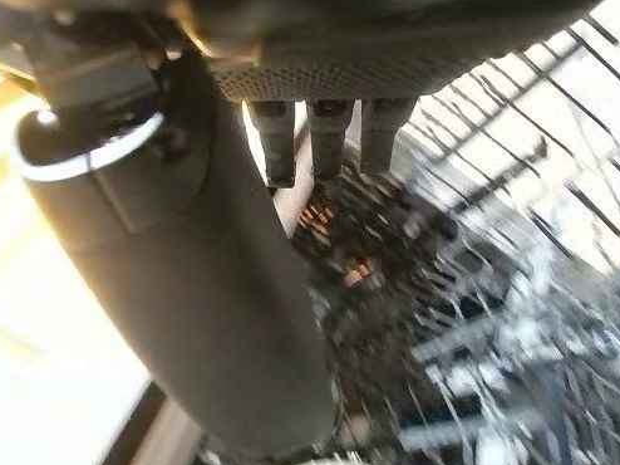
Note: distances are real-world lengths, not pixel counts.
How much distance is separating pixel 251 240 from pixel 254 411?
3.6 centimetres

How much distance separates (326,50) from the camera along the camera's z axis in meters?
0.06

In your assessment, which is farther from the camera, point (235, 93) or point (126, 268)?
point (235, 93)

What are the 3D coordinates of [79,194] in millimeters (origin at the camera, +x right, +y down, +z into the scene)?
(-28, -5, 45)

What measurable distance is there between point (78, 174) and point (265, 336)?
0.124ft

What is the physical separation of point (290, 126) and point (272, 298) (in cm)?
7.4

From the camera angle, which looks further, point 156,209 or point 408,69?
point 408,69

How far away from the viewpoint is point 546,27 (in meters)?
0.06

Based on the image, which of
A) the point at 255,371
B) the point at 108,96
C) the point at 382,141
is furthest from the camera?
the point at 382,141

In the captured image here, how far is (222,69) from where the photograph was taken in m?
0.07

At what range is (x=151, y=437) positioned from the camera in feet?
0.52

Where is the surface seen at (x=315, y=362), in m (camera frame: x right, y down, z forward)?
(0.001, 0.027, 0.077)

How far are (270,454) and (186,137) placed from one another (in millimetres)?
71

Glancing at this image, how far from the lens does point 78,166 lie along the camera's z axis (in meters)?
0.04

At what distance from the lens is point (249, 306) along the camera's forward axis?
60 millimetres

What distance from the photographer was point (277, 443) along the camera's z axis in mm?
79

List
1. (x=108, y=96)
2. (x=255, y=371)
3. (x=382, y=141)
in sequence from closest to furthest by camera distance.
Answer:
(x=108, y=96) < (x=255, y=371) < (x=382, y=141)

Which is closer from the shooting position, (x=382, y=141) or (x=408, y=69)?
(x=408, y=69)

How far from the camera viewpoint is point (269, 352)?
0.07 m

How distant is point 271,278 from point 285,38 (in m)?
0.04

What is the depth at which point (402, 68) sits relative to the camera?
69mm

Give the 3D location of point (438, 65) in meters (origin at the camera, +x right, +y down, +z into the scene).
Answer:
(0.022, -0.028, 0.067)
